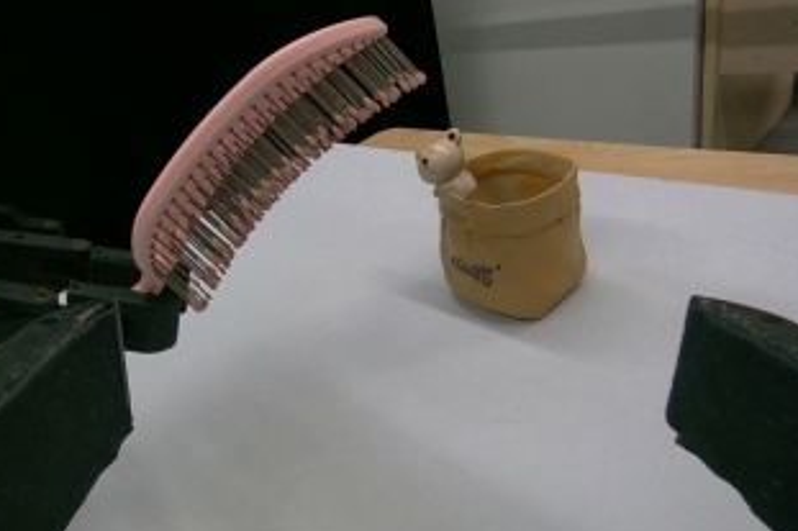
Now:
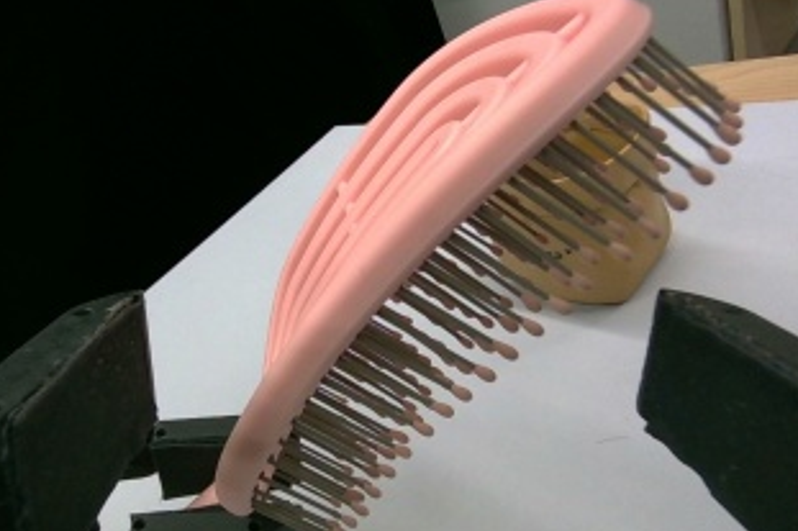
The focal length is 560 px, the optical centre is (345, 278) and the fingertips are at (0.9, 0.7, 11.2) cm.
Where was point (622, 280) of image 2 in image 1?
[537, 298]
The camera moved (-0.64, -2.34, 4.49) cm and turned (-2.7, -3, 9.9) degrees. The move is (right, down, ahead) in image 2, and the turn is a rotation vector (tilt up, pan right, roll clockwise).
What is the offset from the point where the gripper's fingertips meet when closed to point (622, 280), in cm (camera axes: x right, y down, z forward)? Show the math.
Same point in image 1: (537, 298)
Lens distortion: small
Without the rotation = (537, 298) rotated by (2.7, 3, -9.9) degrees = (569, 235)
Shift in x = 569 - 622 = -53 px
Pixels from centre = 569 - 345 = 224 px
Depth = (focal length * move right - pixels from centre * move ahead) / shift = (560 * (-0.64) - 224 * 4.49) / (-53) = (-358.4 - 1005.76) / (-53) = -1364.16 / (-53) = 25.7 cm
Right of the camera = (x - centre x) * depth / focal length = (622 - 345) * 25.7 / 560 = 12.7 cm
Down from the camera = (y - centre y) * depth / focal length = (280 - 278) * 25.7 / 560 = 0.1 cm
From the fingertips = (right, down, depth) - fingertips = (12.7, 0.1, 25.7) - (0.9, 0.7, 11.2) = (11.8, -0.6, 14.5) cm
Would closing now pinch that exact spot? no
